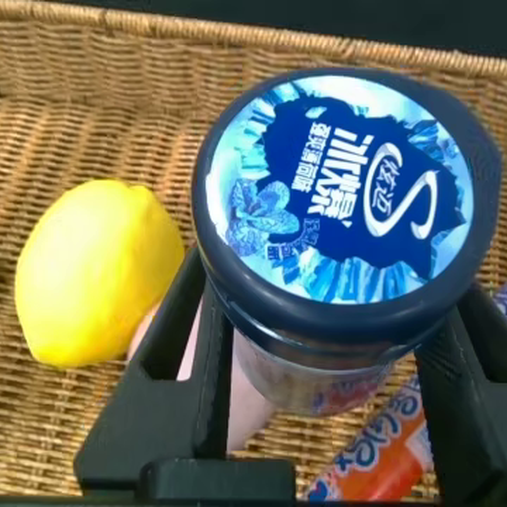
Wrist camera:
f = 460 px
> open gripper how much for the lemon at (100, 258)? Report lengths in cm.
roughly 5.7cm
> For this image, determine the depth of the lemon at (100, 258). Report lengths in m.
Looks like 0.182m.
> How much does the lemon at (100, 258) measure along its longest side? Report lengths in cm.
8.4cm end to end.
